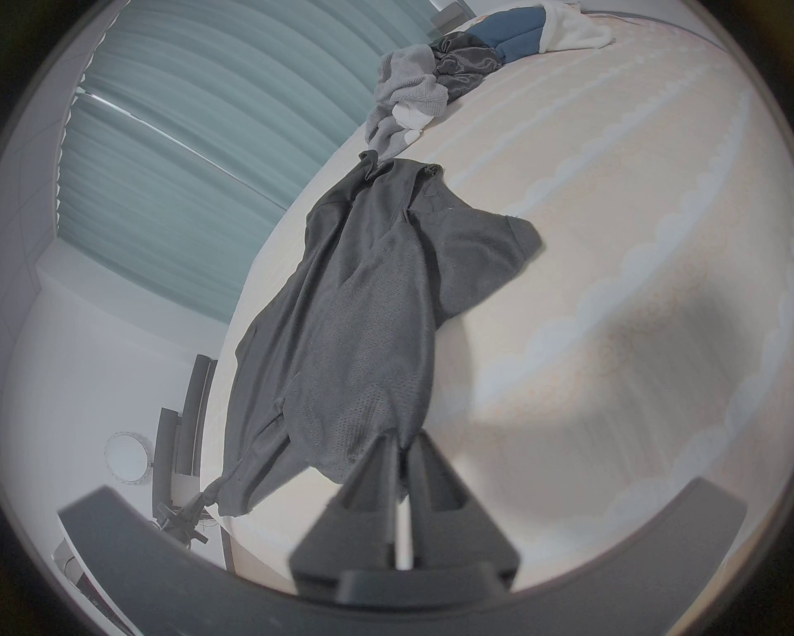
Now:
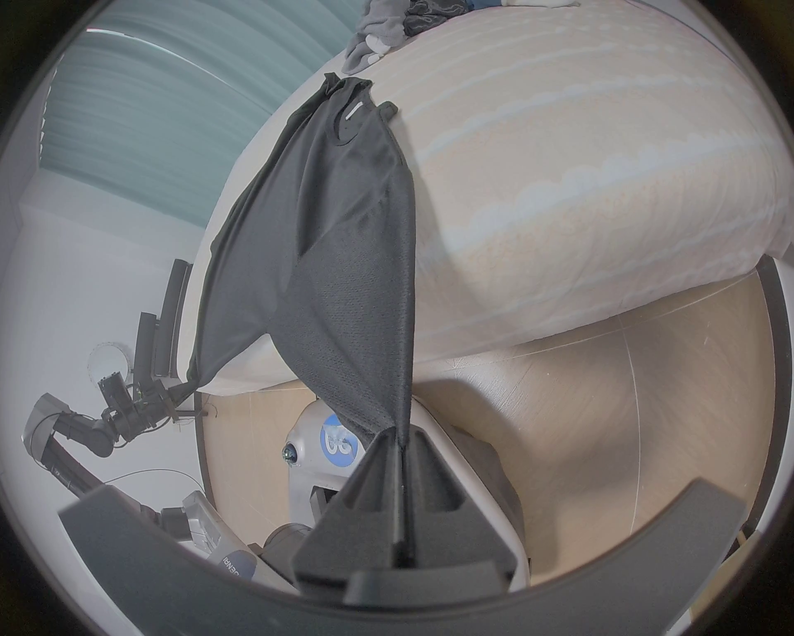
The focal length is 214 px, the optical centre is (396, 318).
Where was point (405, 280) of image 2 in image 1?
moved
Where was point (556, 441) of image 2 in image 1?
out of view
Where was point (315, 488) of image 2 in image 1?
out of view
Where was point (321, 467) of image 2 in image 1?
out of view
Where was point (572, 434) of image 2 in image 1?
out of view
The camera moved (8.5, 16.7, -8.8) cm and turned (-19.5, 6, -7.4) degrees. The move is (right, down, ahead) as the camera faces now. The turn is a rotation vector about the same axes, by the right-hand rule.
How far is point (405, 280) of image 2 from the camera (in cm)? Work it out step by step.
In image 1: it moved, so can't triangulate
Depth by eye ≈ 10.9 cm
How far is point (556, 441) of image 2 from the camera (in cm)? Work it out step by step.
In image 1: out of view, so can't triangulate
Depth by eye ≈ 34.1 cm
